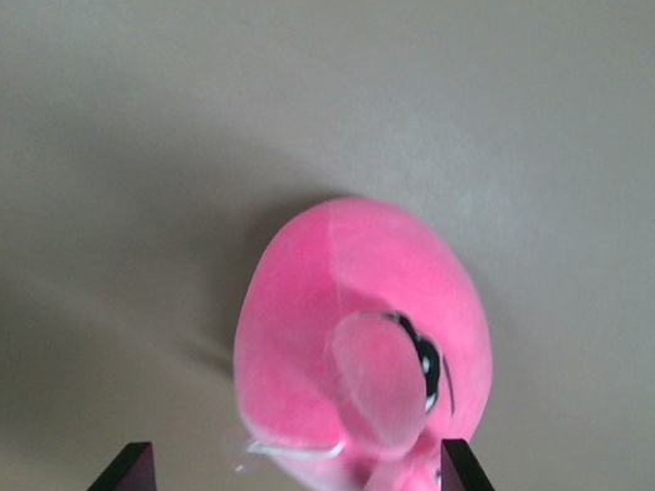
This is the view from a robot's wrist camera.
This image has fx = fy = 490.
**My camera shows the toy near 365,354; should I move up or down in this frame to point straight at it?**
up

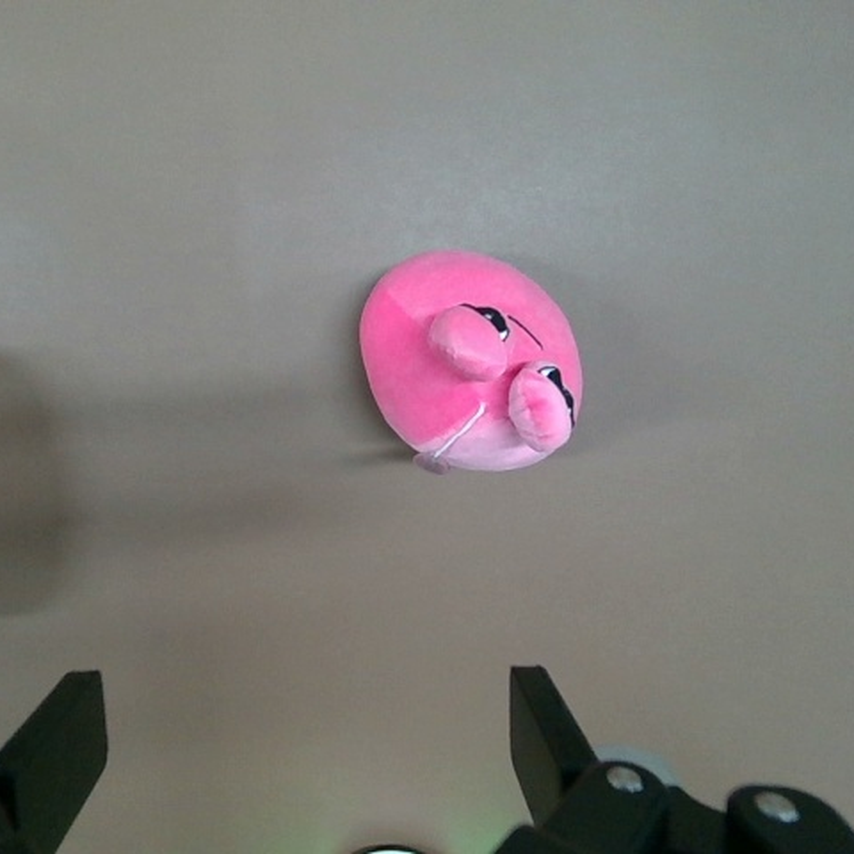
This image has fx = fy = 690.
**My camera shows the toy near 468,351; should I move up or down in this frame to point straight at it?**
up

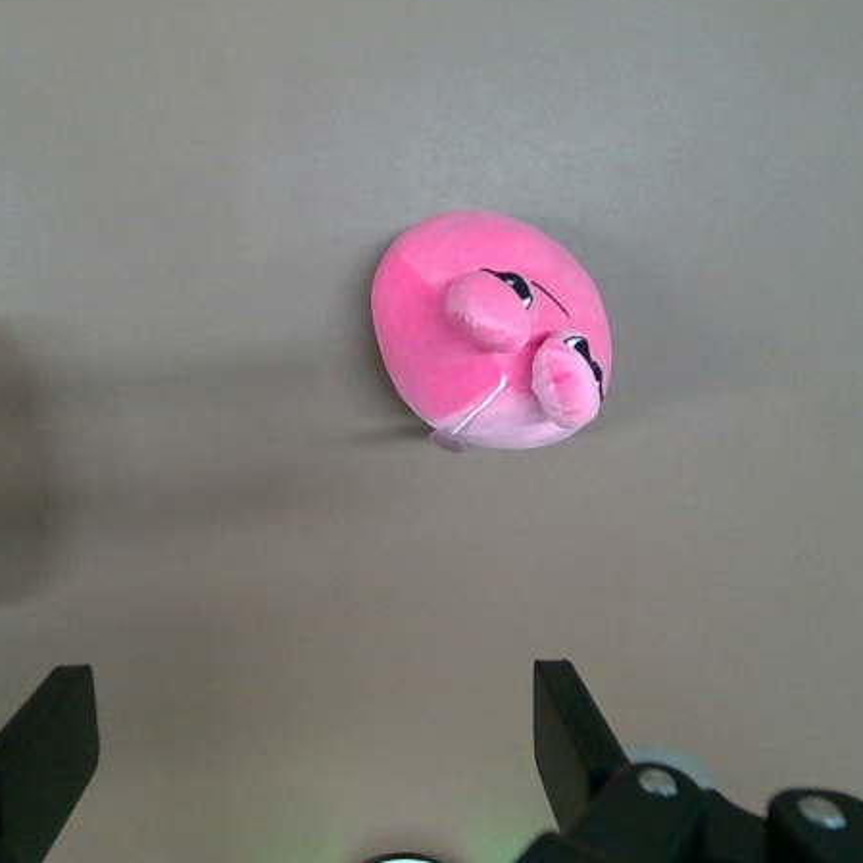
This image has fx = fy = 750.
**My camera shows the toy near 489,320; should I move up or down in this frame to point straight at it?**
up

